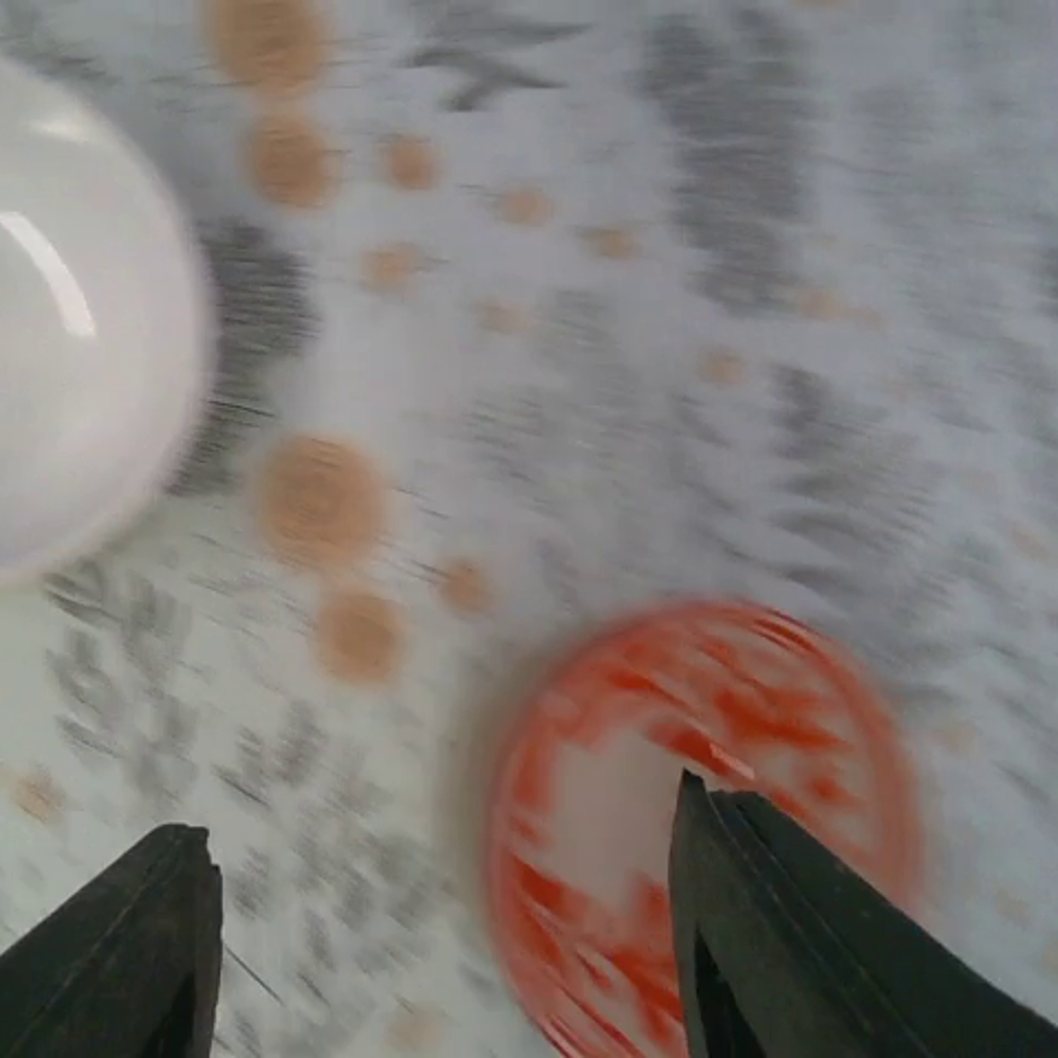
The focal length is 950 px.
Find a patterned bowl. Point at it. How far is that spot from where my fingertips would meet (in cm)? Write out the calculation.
Where the fingertips would meet: pixel (442, 874), depth ≈ 9.5 cm
Patterned bowl: pixel (713, 693), depth ≈ 25.8 cm
Ahead = object depth − fingertip depth = 25.8 − 9.5 = 16.3 cm
Right of the fingertips ≈ 7.7 cm
Down from the fingertips ≈ 0.9 cm
Straight-line distance = √(ahead² + right² + down²) = √(16.3² + 7.7² + 0.9²) = 18.0 cm
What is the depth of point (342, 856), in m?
0.279
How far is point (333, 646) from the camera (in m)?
0.282
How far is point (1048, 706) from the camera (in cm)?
40.6
